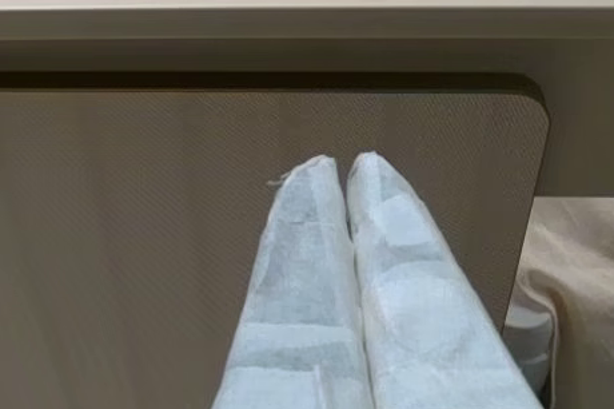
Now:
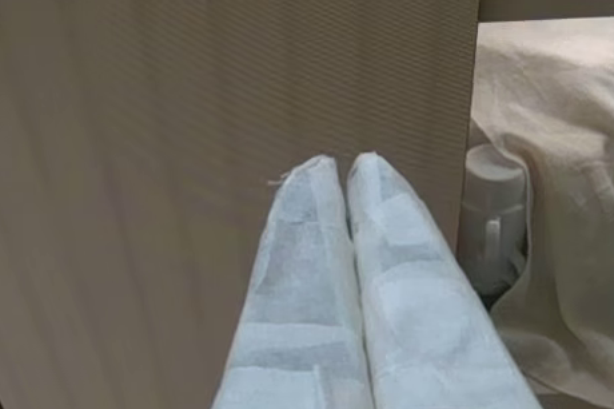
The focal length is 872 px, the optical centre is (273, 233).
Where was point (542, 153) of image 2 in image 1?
[573, 294]
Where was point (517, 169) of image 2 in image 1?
[544, 313]
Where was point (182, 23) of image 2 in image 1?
[151, 184]
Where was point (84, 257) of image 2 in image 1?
out of view
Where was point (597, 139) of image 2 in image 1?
out of view
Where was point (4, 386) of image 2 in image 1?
out of view
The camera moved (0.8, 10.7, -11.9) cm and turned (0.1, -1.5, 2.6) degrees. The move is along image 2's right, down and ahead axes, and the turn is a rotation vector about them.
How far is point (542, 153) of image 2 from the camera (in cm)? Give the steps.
Match in image 1: (573, 294)
Lens distortion: small
Corrected for the turn = (573, 294) rotated by (-0.1, 1.5, -2.6) degrees = (601, 282)
Disparity in y = 282 - 153 = 129 px
Pixels from centre = 282 - 233 = 49 px
Depth = (focal length * move down - pixels from centre * move ahead) / disparity = (872 * 10.7 - 49 * (-11.9)) / 129 = (9330.4 - (-583.1)) / 129 = 9913.5 / 129 = 76.8 cm
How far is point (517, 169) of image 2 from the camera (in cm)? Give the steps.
Match in image 1: (544, 313)
Lens distortion: small
Corrected for the turn = (544, 313) rotated by (-0.1, 1.5, -2.6) degrees = (573, 302)
Disparity in y = 302 - 169 = 133 px
Pixels from centre = 302 - 233 = 69 px
Depth = (focal length * move down - pixels from centre * move ahead) / disparity = (872 * 10.7 - 69 * (-11.9)) / 133 = (9330.4 - (-821.1)) / 133 = 10151.5 / 133 = 76.3 cm
